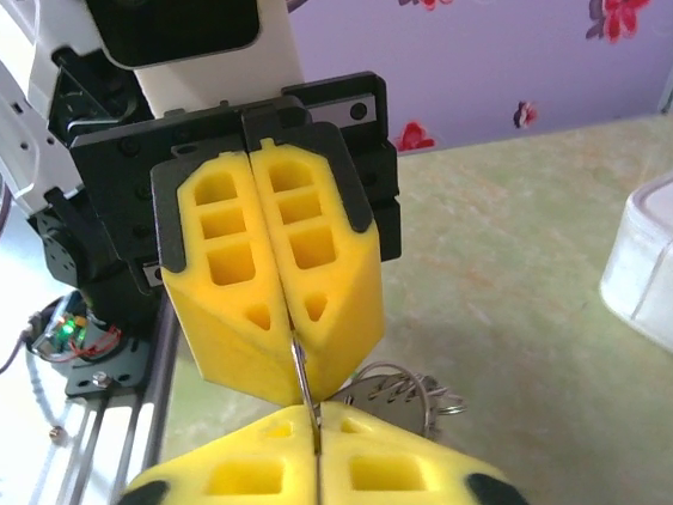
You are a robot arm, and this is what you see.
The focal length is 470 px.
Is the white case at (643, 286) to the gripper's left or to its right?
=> right
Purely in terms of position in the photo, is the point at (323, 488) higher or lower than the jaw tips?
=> lower
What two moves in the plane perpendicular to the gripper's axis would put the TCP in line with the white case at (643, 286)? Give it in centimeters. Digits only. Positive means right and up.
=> (25.4, -10.4)
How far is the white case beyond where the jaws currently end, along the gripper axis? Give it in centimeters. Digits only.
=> 23.7
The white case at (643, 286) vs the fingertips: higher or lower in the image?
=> higher
